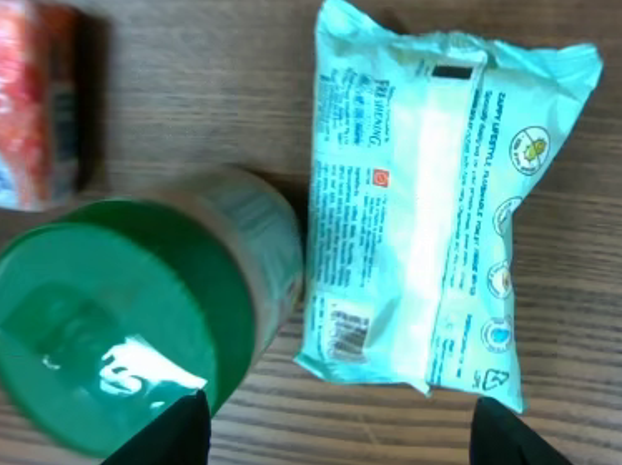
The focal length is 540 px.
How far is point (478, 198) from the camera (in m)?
0.147
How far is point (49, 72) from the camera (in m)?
0.186
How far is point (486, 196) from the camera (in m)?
0.145
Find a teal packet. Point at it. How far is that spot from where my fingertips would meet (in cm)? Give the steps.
Where the fingertips would meet: at (338, 422), depth: about 9.5 cm
Teal packet: at (449, 107), depth: about 14.4 cm
Ahead = object depth - fingertip depth = 14.4 - 9.5 = 4.9 cm
Right of the fingertips: about 3.0 cm
Down from the fingertips: about -6.6 cm
Straight-line distance = sqrt(ahead^2 + right^2 + down^2) = sqrt(4.9^2 + 3.0^2 + (-6.6)^2) = 8.8 cm
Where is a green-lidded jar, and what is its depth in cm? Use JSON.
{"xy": [142, 291], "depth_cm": 12.4}
